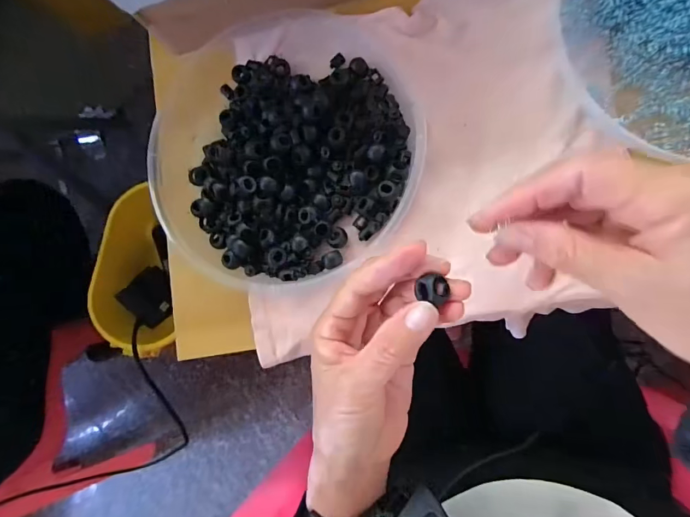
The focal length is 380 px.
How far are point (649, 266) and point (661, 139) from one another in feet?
0.611

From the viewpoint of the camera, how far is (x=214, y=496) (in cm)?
87.8

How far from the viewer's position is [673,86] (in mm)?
270

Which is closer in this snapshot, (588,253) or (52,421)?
(588,253)

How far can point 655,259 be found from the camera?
148 millimetres

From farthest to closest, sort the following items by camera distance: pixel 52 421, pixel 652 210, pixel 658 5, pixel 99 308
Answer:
pixel 52 421 → pixel 99 308 → pixel 658 5 → pixel 652 210

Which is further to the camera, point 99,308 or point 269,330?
point 99,308

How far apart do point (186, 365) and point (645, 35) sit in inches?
39.01

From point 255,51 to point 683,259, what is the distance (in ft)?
1.219

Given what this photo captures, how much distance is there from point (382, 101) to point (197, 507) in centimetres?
95.4

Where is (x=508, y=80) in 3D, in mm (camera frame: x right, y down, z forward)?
(136, -149, 307)

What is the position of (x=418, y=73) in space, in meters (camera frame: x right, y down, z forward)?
(0.064, -0.161, 0.323)

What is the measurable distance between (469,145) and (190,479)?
0.940 metres

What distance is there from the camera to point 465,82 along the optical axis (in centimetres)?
31.7

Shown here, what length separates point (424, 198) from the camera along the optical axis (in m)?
0.308

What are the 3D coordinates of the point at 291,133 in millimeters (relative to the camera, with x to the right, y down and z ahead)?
(-45, -107, 321)

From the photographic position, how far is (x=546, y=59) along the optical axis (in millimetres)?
294

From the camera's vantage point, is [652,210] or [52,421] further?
[52,421]

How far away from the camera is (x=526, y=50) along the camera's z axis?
30.2 centimetres

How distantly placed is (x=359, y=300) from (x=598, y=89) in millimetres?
252

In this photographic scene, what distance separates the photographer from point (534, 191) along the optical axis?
0.541ft

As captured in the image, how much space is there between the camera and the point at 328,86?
326 millimetres

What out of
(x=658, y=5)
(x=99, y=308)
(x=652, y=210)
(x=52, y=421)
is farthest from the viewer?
(x=52, y=421)
